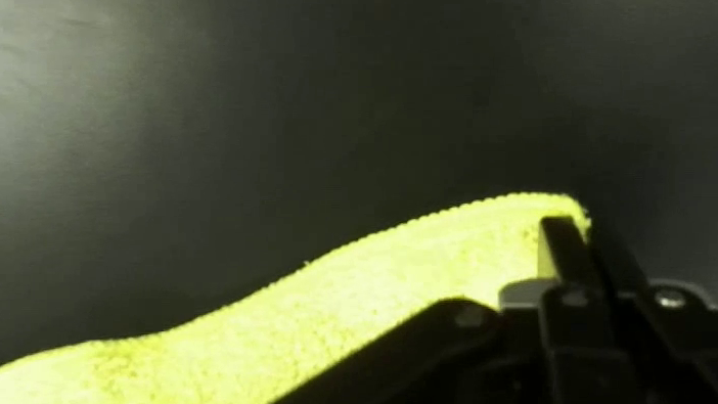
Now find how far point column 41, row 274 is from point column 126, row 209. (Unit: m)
They're about 0.035 m apart.

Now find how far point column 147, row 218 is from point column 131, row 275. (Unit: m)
They're about 0.019 m apart.

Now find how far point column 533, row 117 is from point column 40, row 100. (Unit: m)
They're about 0.151 m apart.

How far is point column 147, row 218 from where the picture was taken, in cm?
That's 23.7 cm.

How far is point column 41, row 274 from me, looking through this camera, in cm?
24.7 cm, roughly.

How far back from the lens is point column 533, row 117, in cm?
20.7 cm.

